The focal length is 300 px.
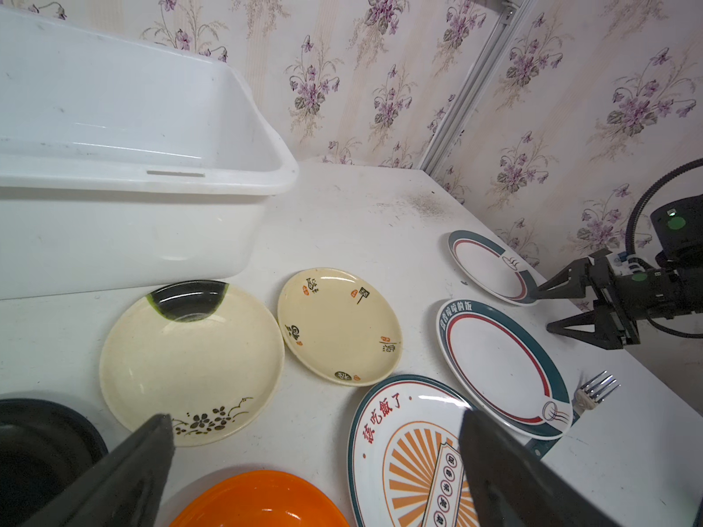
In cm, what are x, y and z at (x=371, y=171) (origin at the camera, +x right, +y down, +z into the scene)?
(4.4, -20.9, 72.3)

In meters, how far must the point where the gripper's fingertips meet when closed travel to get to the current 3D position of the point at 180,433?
0.181

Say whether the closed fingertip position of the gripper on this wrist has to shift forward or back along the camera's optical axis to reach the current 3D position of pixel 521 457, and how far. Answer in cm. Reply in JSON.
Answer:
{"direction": "back", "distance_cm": 1.7}

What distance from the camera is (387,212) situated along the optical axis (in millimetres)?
603

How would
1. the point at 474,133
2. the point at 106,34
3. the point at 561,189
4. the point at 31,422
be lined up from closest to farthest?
the point at 31,422
the point at 106,34
the point at 561,189
the point at 474,133

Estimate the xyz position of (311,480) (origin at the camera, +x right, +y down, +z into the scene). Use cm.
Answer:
(-3.4, 16.3, 23.7)

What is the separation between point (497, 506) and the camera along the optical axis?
86 millimetres

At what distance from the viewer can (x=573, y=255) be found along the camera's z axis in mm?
705

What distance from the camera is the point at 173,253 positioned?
26.5 cm

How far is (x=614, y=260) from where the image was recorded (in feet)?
1.629

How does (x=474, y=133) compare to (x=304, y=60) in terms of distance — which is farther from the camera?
(x=474, y=133)

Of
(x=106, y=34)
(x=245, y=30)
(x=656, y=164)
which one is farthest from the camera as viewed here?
(x=656, y=164)

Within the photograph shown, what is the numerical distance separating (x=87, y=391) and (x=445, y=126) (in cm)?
91.1

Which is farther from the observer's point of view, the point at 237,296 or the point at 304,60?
the point at 304,60

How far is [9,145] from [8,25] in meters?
0.130

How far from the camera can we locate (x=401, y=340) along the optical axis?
1.179 ft

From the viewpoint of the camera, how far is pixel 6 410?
17.2 cm

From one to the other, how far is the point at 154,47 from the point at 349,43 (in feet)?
1.196

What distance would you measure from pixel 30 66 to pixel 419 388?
0.573m

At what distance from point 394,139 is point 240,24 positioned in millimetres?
448

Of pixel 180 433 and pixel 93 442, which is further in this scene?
pixel 180 433

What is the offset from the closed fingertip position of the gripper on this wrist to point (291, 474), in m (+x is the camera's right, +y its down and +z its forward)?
(-0.034, 0.096, 0.124)

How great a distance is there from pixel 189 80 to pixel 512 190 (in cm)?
73.3

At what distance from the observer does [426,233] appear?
0.607 metres

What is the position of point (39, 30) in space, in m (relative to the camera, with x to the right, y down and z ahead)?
(-0.361, -0.253, 0.299)

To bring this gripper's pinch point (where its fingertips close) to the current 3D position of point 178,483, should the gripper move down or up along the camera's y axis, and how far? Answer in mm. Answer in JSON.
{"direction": "down", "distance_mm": 97}

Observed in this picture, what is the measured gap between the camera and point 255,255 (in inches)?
14.97
